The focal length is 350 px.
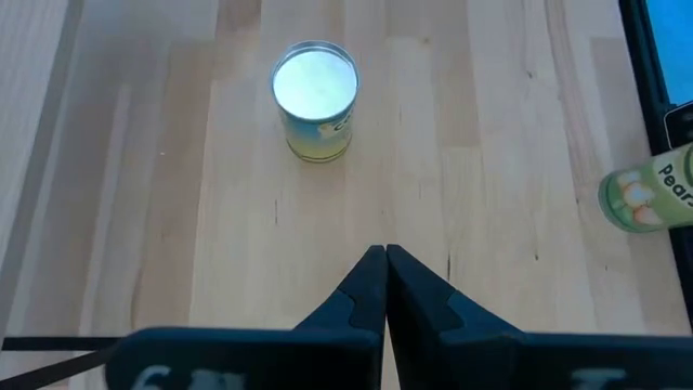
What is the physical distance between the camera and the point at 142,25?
1.244 feet

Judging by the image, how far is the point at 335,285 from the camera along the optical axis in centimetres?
32.6

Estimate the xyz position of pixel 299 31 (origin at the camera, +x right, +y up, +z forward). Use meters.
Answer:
(-0.056, 0.184, 0.386)

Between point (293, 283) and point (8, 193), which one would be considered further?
point (293, 283)

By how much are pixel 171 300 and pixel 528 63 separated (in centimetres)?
44.5

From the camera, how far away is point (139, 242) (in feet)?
1.069

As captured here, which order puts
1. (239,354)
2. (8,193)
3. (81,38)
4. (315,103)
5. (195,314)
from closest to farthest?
(239,354), (8,193), (315,103), (195,314), (81,38)

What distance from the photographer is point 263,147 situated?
354 millimetres

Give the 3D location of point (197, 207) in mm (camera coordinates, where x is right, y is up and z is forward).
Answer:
(-146, -9, 336)

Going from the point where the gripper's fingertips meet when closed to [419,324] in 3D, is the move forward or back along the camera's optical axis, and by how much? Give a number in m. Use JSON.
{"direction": "back", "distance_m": 0.041}

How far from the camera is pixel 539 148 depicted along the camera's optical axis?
368 mm

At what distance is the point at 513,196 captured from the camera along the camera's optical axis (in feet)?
1.162

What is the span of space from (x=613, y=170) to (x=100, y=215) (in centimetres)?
51.9

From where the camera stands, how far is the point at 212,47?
1.237 feet

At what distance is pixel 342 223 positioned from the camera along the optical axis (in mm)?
339

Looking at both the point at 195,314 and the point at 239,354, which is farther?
the point at 195,314

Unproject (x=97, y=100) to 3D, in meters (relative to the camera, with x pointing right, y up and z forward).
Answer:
(-0.259, 0.101, 0.357)

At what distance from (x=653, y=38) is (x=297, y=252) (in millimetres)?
471

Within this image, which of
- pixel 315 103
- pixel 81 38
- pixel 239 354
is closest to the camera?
pixel 239 354

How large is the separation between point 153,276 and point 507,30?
0.456 meters

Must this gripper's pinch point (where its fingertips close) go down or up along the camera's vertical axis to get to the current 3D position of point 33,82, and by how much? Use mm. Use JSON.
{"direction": "up", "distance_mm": 86}

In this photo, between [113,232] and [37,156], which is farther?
[113,232]

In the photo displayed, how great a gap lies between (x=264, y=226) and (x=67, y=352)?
0.198m

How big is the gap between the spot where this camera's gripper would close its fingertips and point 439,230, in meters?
0.246

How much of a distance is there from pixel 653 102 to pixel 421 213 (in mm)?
292

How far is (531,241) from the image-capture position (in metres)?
0.344

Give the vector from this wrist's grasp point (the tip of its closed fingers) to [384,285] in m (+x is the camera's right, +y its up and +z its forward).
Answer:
(-0.002, 0.000, -0.033)
